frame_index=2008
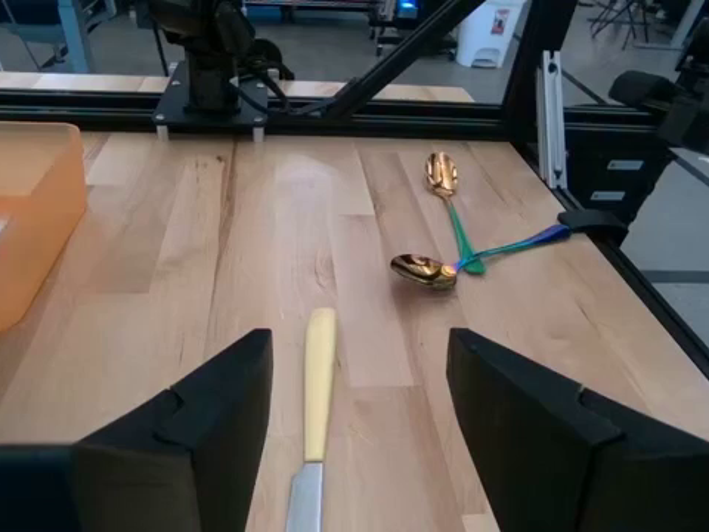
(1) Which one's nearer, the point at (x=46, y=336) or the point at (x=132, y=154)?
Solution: The point at (x=46, y=336).
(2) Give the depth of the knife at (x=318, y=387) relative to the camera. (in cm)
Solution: Around 28.1 centimeters.
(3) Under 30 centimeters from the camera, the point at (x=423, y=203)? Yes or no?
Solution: No.
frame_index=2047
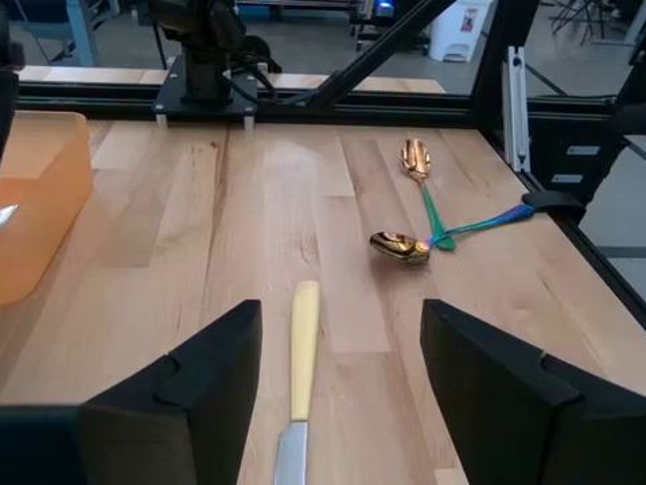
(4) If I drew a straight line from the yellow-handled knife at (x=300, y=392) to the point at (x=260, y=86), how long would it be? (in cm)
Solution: Around 44.8 centimeters.
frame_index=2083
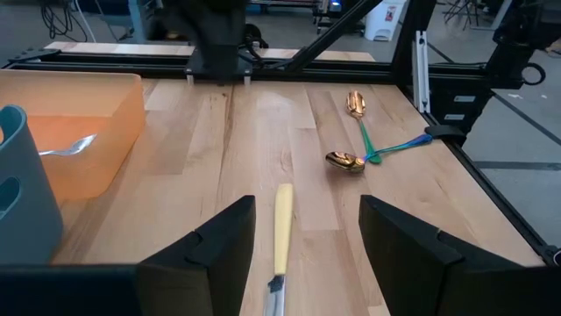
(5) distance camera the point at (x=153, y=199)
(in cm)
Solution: Around 31.0 centimeters.
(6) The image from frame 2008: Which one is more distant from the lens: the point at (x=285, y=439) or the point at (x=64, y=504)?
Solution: The point at (x=285, y=439).
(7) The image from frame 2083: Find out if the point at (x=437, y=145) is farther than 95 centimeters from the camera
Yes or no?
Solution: No.
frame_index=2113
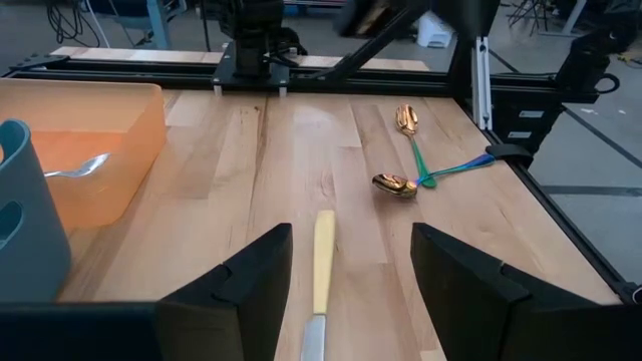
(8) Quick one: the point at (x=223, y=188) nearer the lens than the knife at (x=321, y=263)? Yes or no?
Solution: No.
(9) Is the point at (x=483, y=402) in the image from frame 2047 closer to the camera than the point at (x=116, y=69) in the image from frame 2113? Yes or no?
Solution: Yes.
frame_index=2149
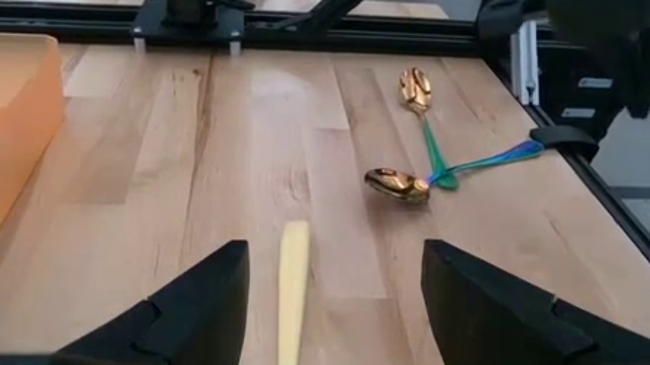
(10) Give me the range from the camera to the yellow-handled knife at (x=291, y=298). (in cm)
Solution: Around 28.7 centimeters.
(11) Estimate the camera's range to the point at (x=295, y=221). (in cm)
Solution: Around 33.0 centimeters.
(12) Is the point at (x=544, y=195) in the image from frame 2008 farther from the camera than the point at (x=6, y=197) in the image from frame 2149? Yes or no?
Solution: Yes.
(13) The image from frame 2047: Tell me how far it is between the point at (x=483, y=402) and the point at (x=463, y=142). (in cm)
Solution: Around 51.9 centimeters.
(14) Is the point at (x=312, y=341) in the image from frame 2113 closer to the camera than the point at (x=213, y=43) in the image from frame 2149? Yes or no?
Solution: Yes.
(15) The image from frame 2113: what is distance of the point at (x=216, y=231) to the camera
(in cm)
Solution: Around 31.0 centimeters.
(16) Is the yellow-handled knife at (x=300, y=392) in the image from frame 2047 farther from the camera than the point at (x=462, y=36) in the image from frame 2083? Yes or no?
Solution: No.
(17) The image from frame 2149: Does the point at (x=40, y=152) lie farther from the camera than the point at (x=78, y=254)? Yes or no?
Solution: Yes.
